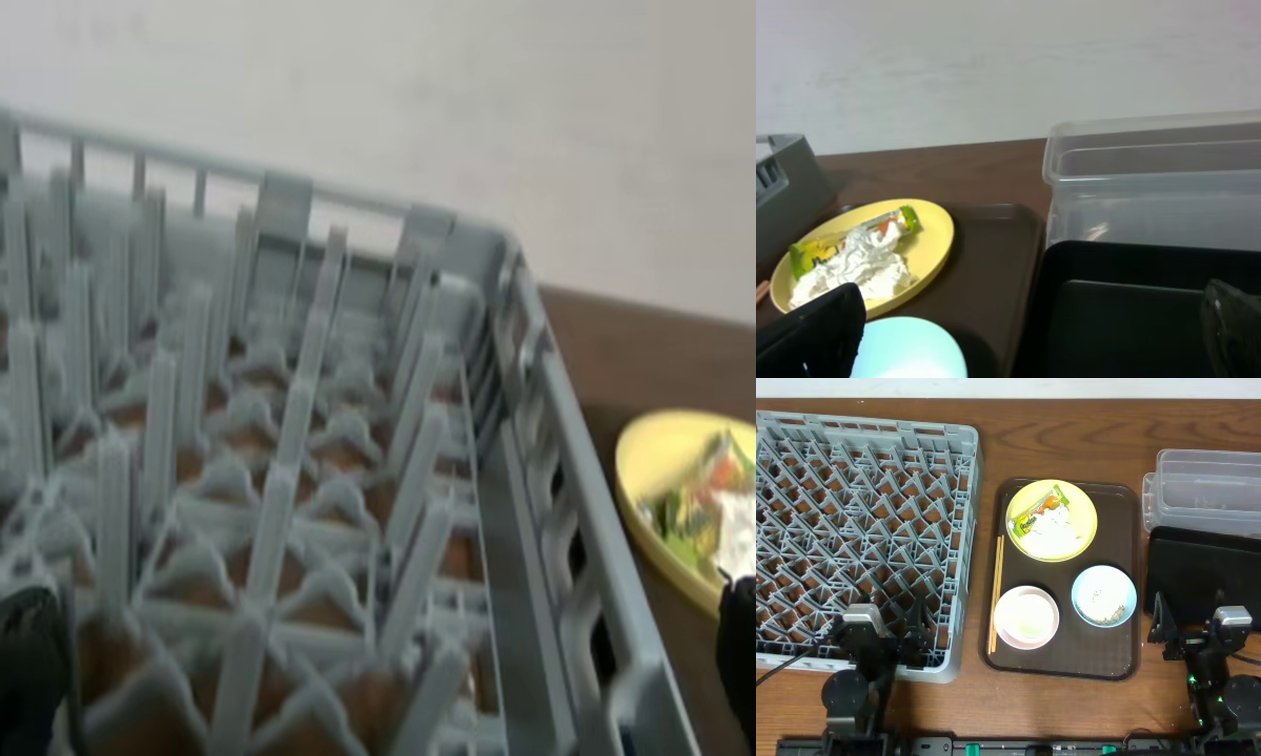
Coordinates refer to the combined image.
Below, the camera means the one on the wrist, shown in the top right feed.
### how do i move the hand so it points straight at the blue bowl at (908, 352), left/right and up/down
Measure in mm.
87 left, then 143 down

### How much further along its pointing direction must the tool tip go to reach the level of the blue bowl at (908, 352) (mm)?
104

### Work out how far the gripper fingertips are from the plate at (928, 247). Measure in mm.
304

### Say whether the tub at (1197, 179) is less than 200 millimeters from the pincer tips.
nope

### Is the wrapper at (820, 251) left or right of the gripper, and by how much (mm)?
221 left

